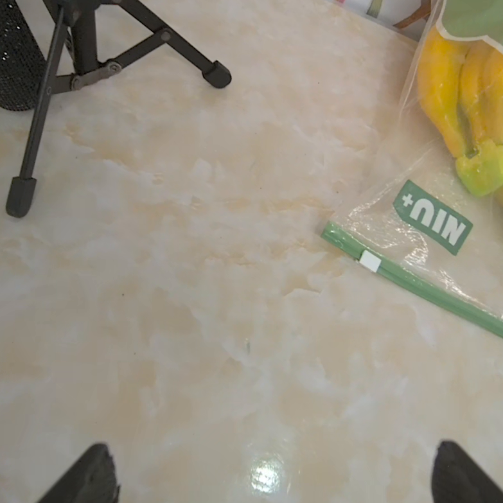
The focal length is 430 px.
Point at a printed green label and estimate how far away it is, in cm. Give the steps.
Position in the image: (417, 205)
Edge pixels: (397, 194), (465, 240)
Apparent size = √((465 − 397)² + (240 − 194)²) = 82 px
Actual size ≈ 6.0 cm
Depth = focal length × actual size ÷ apparent size = 430 × 6.0 ÷ 82 = 31.5 cm
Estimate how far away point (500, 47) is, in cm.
32.1
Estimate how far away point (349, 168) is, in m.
0.34
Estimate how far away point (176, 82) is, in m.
0.33
